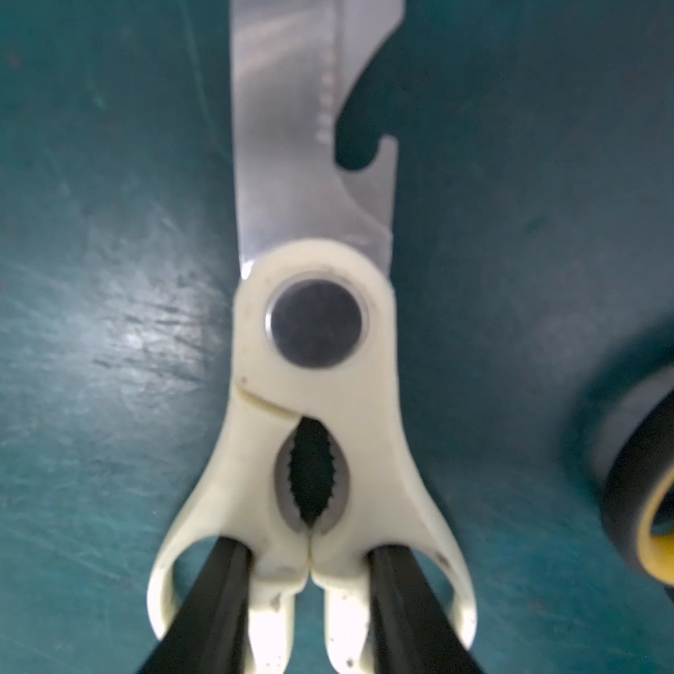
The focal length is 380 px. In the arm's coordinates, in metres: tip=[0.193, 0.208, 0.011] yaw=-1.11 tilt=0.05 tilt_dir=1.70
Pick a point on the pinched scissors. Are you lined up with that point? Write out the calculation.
Pinched scissors: at (301, 380)
Spot straight below the gripper: (305, 552)
Error right in the image: about -0.002 m
Error up in the image: about 0.051 m
Image right, in the arm's axes = (cos(yaw), sin(yaw)) = (cos(-1.11), sin(-1.11)) = (0.445, -0.896)
Image up, in the arm's axes = (-sin(yaw), cos(yaw)) = (0.896, 0.445)
Move = error right * image right + error up * image up = -0.002 * (0.445, -0.896) + 0.051 * (0.896, 0.445) = (0.045, 0.024) m
Target = tip + move = (0.193, 0.208) + (0.045, 0.024) = (0.238, 0.232) m
Distance to move = sqrt(0.045^2 + 0.024^2) = 0.051 m
Lined up (within 0.02 m)? 0.051 >= 0.02, so no
